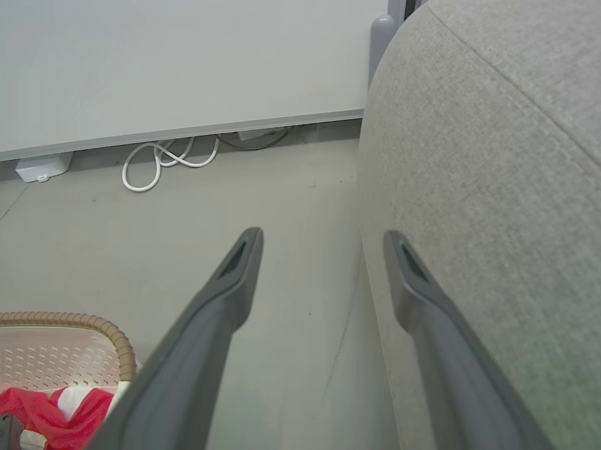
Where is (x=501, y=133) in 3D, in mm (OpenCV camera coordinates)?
(80, -37, 115)

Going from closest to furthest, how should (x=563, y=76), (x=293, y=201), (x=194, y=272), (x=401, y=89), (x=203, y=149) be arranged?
1. (x=563, y=76)
2. (x=401, y=89)
3. (x=194, y=272)
4. (x=293, y=201)
5. (x=203, y=149)

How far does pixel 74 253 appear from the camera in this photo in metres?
0.540

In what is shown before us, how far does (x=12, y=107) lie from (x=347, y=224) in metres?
0.635

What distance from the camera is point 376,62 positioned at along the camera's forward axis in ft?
1.760

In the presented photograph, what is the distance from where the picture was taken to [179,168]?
0.667 metres

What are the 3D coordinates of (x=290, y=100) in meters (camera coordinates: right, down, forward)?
(-0.019, -0.239, 0.588)

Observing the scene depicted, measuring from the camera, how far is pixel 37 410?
348 mm

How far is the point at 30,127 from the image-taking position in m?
0.594

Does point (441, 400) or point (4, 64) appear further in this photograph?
point (4, 64)

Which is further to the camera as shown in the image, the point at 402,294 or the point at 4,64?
the point at 4,64

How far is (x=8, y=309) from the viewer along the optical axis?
18.86 inches

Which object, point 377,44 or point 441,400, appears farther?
point 377,44

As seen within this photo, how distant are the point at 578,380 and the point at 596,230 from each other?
41 millimetres

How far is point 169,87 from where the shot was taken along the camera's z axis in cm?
55.6

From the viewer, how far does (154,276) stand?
49.3 centimetres

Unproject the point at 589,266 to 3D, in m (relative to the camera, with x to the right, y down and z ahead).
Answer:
(0.079, 0.012, 0.076)

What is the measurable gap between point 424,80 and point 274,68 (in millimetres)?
430

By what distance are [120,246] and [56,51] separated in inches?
12.95

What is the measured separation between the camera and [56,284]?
50.1cm

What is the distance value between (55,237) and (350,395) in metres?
0.570

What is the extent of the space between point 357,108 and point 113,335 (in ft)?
1.799

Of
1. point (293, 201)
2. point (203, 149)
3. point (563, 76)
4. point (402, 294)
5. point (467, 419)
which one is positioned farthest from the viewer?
point (203, 149)
